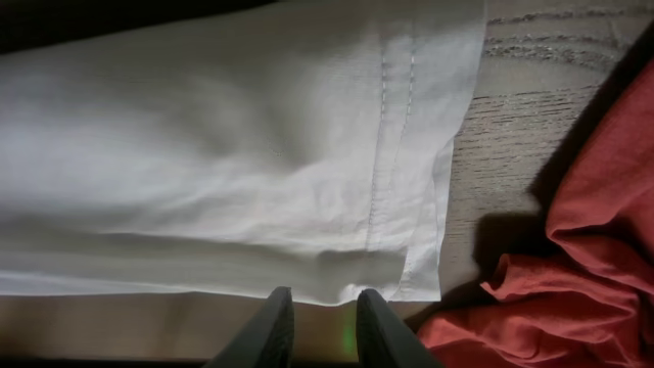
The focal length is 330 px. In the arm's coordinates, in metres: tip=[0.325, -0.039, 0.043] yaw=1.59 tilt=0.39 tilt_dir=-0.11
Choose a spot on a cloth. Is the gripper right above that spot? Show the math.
Cloth: at (226, 143)
Spot straight below the gripper: (330, 187)
Offset right in the picture ~ -0.036 m
Offset up in the picture ~ 0.020 m
Picture right, in the arm's axes = (cos(yaw), sin(yaw)) = (cos(1.59), sin(1.59)) = (-0.019, 1.000)
Picture up, in the arm's axes = (-sin(yaw), cos(yaw)) = (-1.000, -0.019)
Move = offset right * picture right + offset up * picture up = -0.036 * (-0.019, 1.000) + 0.020 * (-1.000, -0.019) = (-0.019, -0.036) m
Goal = tip + move = (0.325, -0.039) + (-0.019, -0.036) = (0.306, -0.075) m
Distance to move = sqrt((-0.019)**2 + (-0.036)**2) = 0.041 m
Lined up (within 0.02 m)? 0.041 >= 0.02, so no
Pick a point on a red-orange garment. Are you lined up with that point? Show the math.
Red-orange garment: at (570, 318)
Spot straight below the gripper: (330, 187)
Offset right in the picture ~ 0.117 m
Offset up in the picture ~ -0.066 m
Picture right, in the arm's axes = (cos(yaw), sin(yaw)) = (cos(1.59), sin(1.59)) = (-0.019, 1.000)
Picture up, in the arm's axes = (-sin(yaw), cos(yaw)) = (-1.000, -0.019)
Move = offset right * picture right + offset up * picture up = 0.117 * (-0.019, 1.000) + (-0.066) * (-1.000, -0.019) = (0.064, 0.118) m
Goal = tip + move = (0.325, -0.039) + (0.064, 0.118) = (0.389, 0.079) m
Distance to move = sqrt(0.064**2 + 0.118**2) = 0.134 m
Lined up (within 0.02 m)? 0.134 >= 0.02, so no
